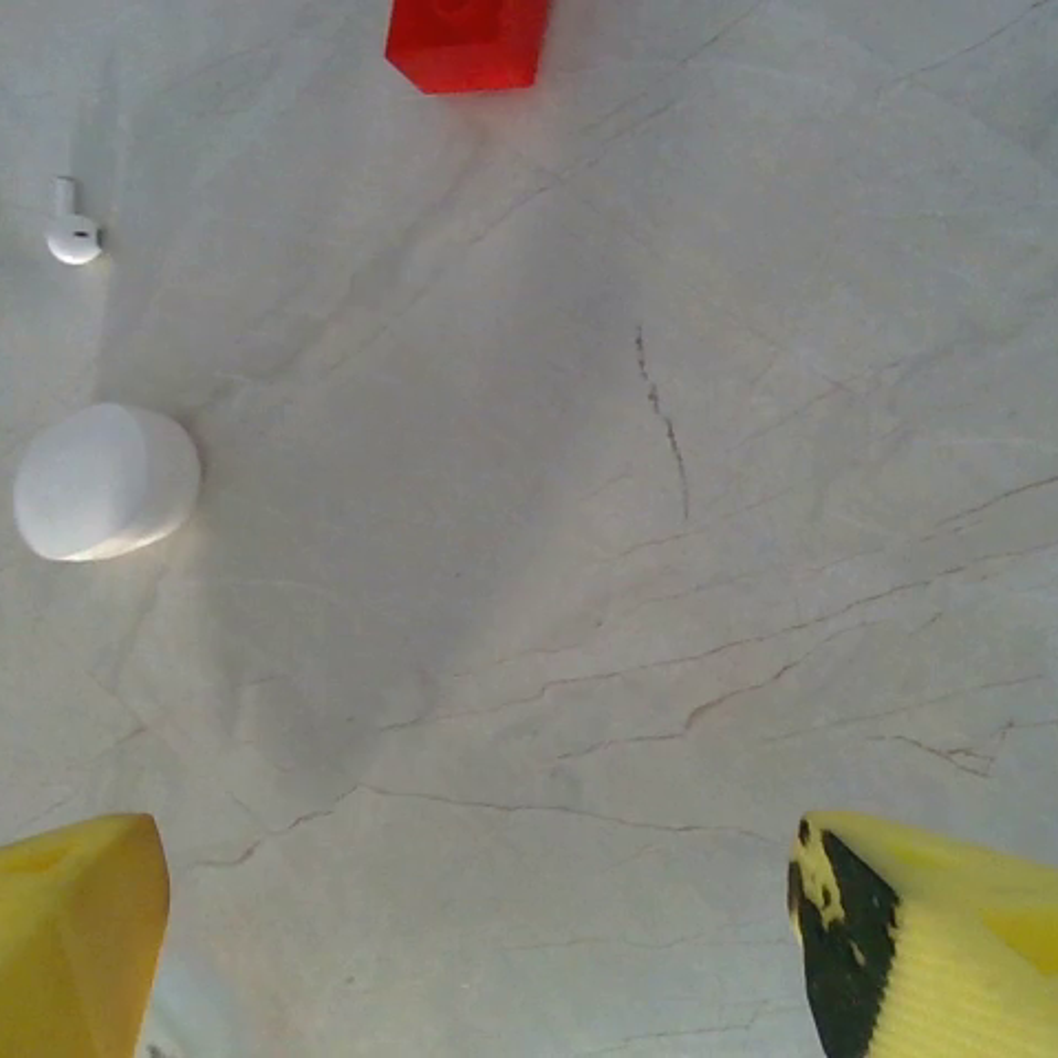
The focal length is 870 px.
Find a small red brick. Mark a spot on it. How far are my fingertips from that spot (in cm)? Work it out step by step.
Where the fingertips would meet: at (475, 858), depth ≈ 9.3 cm
Small red brick: at (468, 40), depth ≈ 19.4 cm
Ahead = object depth - fingertip depth = 19.4 - 9.3 = 10.1 cm
Right of the fingertips ≈ 0.0 cm
Down from the fingertips ≈ -14.6 cm
Total distance = sqrt(ahead^2 + right^2 + down^2) = sqrt(10.1^2 + 0.0^2 + (-14.6)^2) = 17.8 cm
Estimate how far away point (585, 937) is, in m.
0.202
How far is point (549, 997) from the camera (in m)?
0.206
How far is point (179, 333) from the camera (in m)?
0.266
